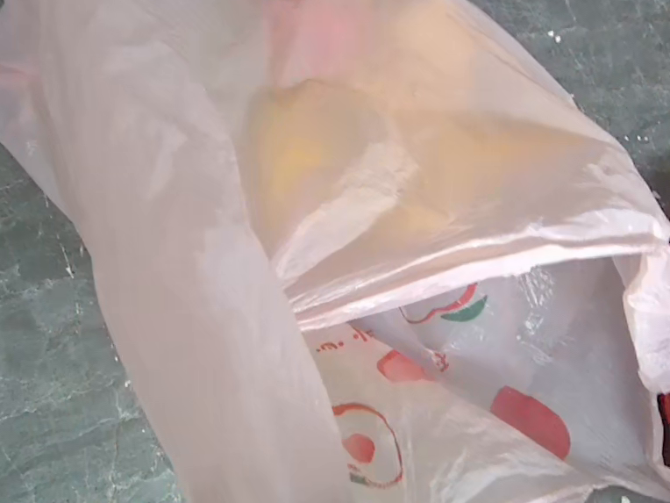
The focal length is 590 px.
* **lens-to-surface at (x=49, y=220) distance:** 35 cm
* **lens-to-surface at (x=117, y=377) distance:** 35 cm
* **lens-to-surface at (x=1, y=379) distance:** 33 cm
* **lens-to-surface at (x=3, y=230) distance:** 34 cm
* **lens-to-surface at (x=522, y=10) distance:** 47 cm
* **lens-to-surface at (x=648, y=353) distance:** 30 cm
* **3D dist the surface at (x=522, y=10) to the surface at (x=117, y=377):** 40 cm
